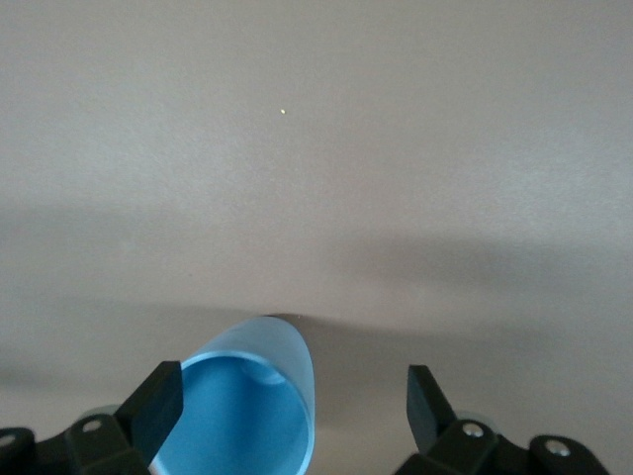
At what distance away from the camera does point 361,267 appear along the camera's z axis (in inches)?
10.62

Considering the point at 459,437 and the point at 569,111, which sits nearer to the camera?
the point at 459,437

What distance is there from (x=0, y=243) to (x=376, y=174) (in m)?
0.276

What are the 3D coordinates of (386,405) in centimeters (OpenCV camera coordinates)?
(4.8, 11.8, 27.6)

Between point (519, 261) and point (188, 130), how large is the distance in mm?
249

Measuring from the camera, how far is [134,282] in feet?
0.903

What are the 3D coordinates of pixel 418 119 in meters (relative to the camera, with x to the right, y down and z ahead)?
(0.068, -0.084, 0.262)

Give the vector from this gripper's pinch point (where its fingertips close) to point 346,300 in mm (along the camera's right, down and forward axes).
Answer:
(29, -21, 107)

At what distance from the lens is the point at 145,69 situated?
264 mm

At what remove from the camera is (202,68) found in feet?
0.864

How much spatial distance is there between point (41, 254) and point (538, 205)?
35.6 centimetres

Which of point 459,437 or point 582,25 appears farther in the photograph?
point 582,25

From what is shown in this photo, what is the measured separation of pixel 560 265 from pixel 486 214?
6.4cm

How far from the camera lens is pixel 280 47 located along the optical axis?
0.261m

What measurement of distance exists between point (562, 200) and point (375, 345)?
0.164 metres

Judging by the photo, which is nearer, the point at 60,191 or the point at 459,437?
the point at 459,437

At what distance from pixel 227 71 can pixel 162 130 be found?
0.200ft

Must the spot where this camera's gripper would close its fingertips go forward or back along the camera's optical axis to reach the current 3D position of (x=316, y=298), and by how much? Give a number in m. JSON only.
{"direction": "forward", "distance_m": 0.108}

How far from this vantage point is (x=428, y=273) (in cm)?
26.9

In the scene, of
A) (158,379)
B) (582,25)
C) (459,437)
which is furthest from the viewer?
(582,25)

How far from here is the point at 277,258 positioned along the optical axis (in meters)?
0.271

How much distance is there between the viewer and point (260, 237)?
0.887ft

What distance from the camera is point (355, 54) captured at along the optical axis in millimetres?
260

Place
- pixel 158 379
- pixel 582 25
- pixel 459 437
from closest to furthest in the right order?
pixel 459 437, pixel 158 379, pixel 582 25

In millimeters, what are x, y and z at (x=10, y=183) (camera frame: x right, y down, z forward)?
(-222, -42, 273)

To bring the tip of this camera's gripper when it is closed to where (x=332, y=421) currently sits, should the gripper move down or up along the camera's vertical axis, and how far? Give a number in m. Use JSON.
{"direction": "down", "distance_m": 0.068}

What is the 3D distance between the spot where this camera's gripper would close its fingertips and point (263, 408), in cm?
10.1
